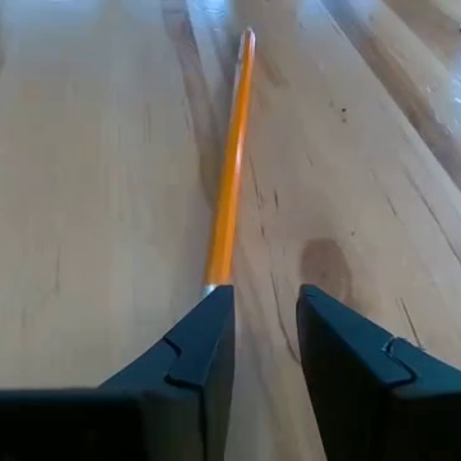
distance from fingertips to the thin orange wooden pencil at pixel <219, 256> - 2.8 centimetres
